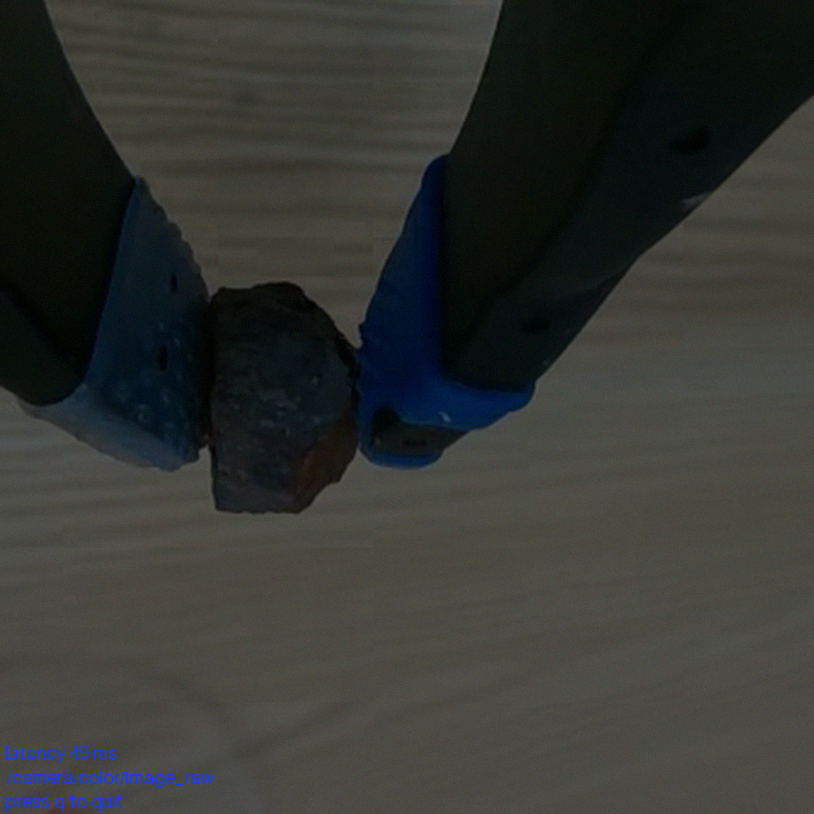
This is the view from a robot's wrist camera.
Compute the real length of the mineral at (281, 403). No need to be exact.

In real life, the mineral at (281, 403) is about 0.03 metres long.

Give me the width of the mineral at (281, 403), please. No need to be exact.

In reality, the mineral at (281, 403) is 0.02 metres wide.

